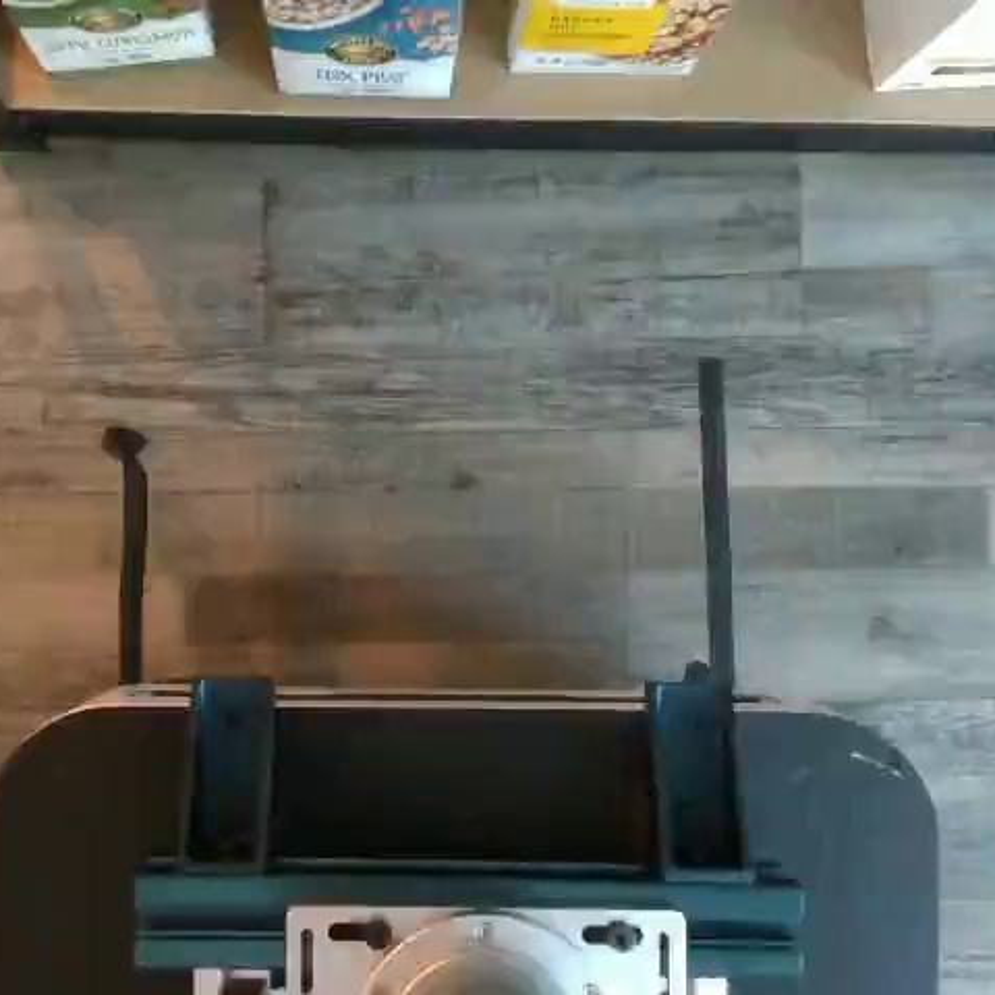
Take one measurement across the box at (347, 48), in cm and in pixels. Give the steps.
Actual size ≈ 12.2 cm
Endpoints: (272, 48), (457, 48)
Size in the image = 457 − 272 = 185 px
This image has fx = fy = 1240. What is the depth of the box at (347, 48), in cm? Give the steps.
Distance from the camera = focal length × actual size / size in the image = 1240 × 12.2 / 185 = 81.8 cm
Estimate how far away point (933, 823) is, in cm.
65.2
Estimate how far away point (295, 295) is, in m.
0.991
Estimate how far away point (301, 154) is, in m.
0.993
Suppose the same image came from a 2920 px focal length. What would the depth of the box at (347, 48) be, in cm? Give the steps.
Distance from the camera = focal length × actual size / size in the image = 2920 × 12.2 / 185 = 192.6 cm
